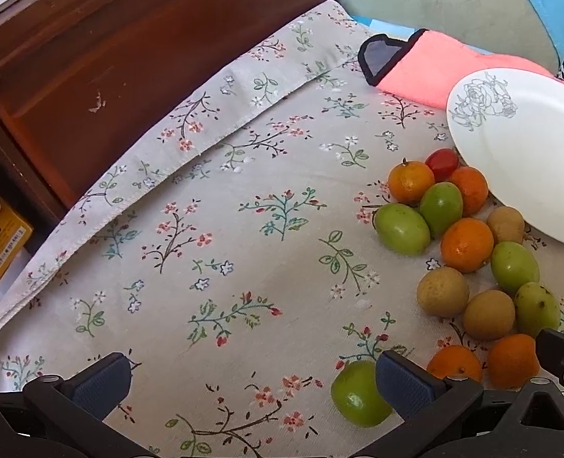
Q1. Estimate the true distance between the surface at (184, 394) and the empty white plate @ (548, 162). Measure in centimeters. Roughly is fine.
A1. That's roughly 32 cm.

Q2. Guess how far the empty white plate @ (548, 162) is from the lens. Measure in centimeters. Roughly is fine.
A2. 25 cm.

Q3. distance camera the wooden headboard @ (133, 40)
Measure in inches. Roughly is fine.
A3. Its depth is about 10 in.

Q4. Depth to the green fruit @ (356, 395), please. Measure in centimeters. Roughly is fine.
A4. Roughly 16 cm.

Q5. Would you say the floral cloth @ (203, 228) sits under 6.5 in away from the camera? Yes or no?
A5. No.

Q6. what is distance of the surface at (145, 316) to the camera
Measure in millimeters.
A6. Estimated at 223 mm.

